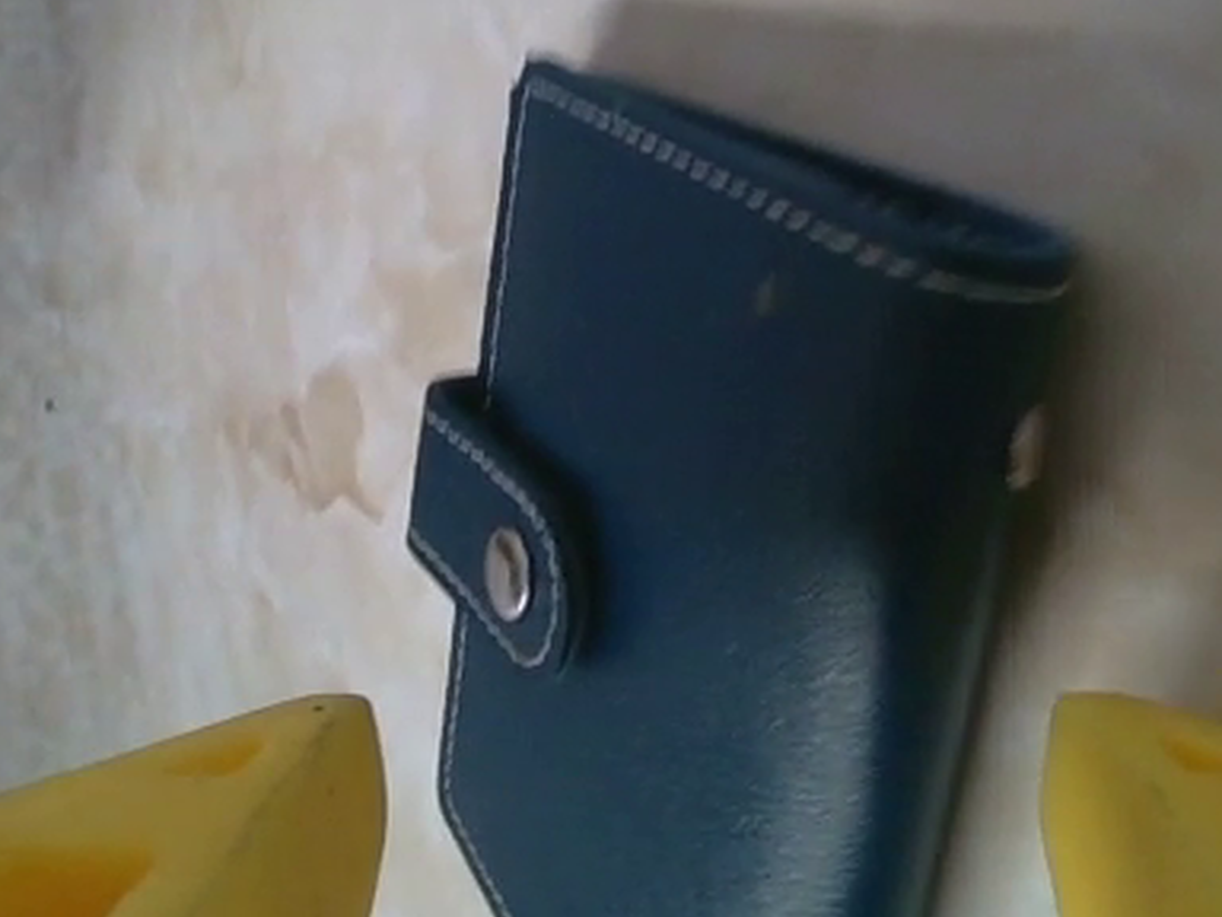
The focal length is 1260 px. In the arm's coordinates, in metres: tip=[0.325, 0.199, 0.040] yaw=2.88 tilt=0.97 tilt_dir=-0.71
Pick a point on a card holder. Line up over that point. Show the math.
Card holder: at (730, 466)
Spot straight below the gripper: (850, 706)
Gap right in the picture ≈ -0.014 m
Gap up in the picture ≈ 0.018 m
Picture right, in the arm's axes = (cos(yaw), sin(yaw)) = (cos(2.88), sin(2.88)) = (-0.966, 0.259)
Picture up, in the arm's axes = (-sin(yaw), cos(yaw)) = (-0.259, -0.966)
Move = gap right * picture right + gap up * picture up = -0.014 * (-0.966, 0.259) + 0.018 * (-0.259, -0.966) = (0.009, -0.021) m
Target = tip + move = (0.325, 0.199) + (0.009, -0.021) = (0.334, 0.178) m
Length of the move = sqrt(0.009^2 + (-0.021)^2) = 0.023 m
Lined up before moving (within 0.02 m)? 0.023 >= 0.02, so no
